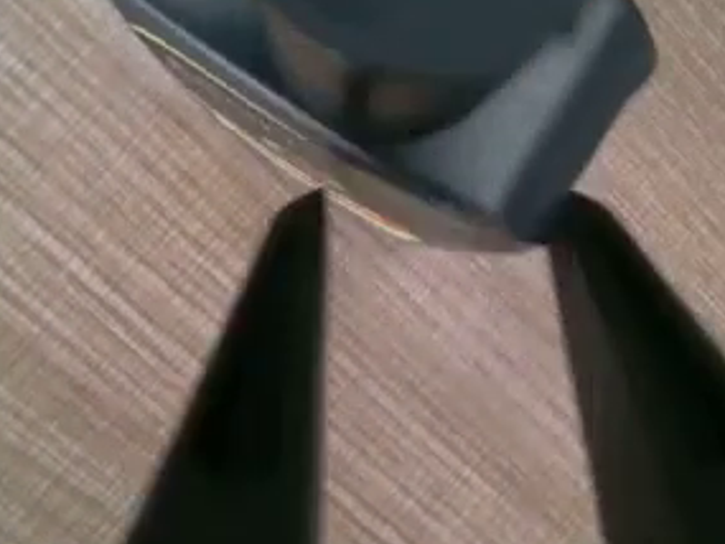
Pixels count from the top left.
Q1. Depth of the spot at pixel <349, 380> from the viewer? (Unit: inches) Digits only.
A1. 7.8

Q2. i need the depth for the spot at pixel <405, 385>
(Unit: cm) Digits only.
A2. 20.0

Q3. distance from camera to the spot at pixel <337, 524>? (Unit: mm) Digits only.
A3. 201

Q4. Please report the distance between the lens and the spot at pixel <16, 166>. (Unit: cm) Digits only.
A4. 17.9

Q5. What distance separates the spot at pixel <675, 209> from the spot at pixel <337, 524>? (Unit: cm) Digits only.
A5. 11.4

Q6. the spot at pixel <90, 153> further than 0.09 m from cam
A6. Yes.

